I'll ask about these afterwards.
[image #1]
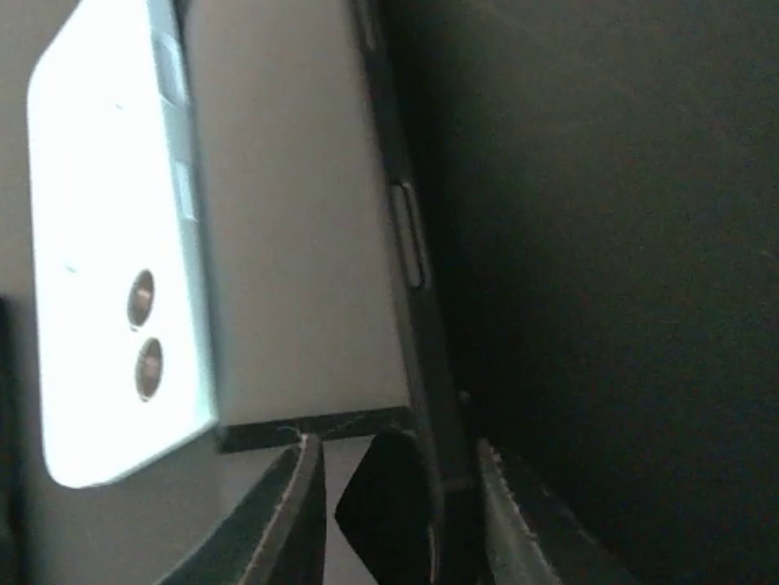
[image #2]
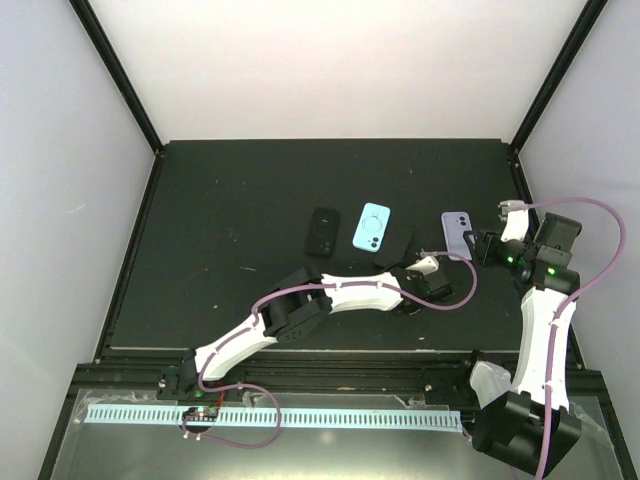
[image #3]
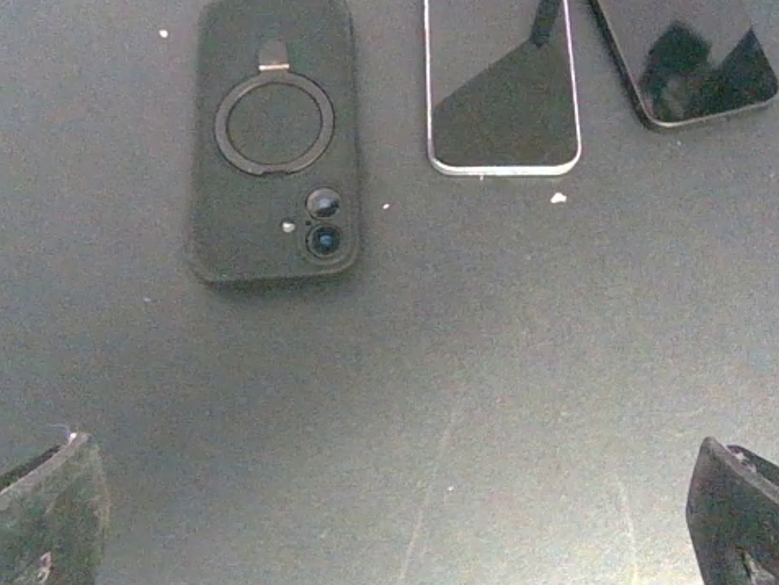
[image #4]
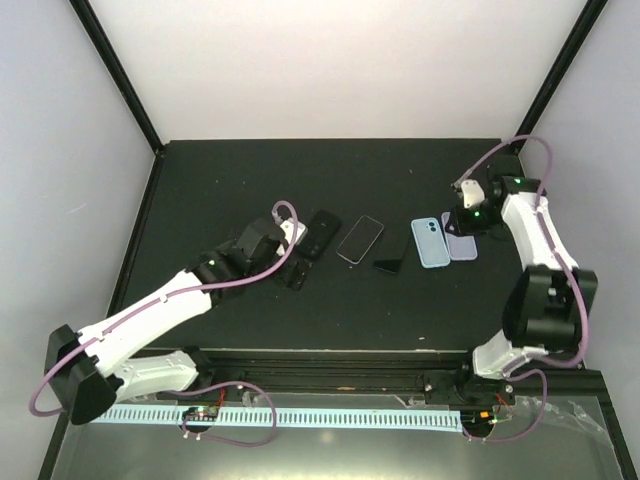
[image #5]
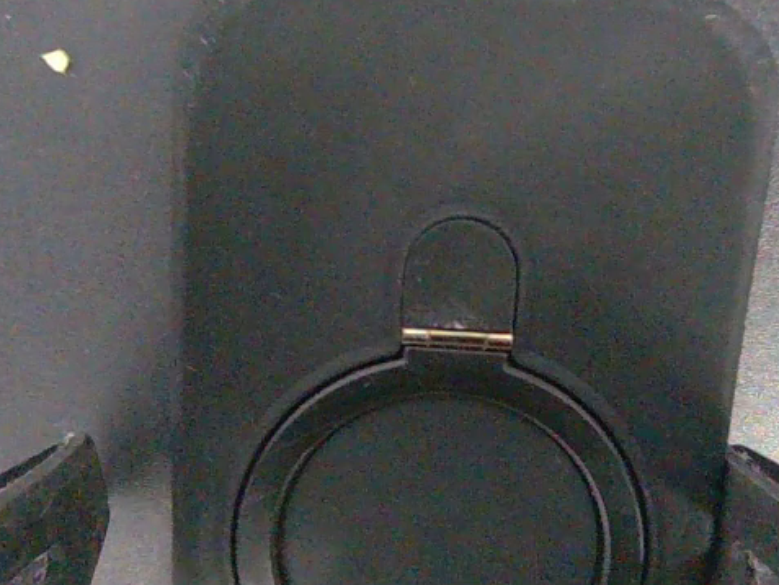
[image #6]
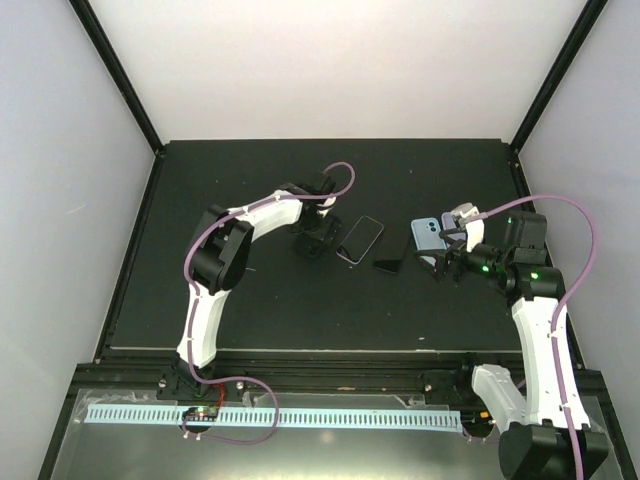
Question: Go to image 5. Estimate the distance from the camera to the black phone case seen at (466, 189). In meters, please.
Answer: 0.080 meters.

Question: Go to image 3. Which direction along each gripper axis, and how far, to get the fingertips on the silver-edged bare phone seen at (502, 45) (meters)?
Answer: Right 0.050 meters; up 0.029 meters; forward 0.265 meters.

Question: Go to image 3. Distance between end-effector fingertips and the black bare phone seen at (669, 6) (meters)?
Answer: 0.316 meters.

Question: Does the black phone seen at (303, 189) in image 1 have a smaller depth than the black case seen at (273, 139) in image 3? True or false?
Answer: True.

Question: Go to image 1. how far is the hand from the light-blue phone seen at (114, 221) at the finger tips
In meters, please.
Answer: 0.118 meters.

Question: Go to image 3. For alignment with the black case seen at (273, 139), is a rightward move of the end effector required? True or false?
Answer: False.

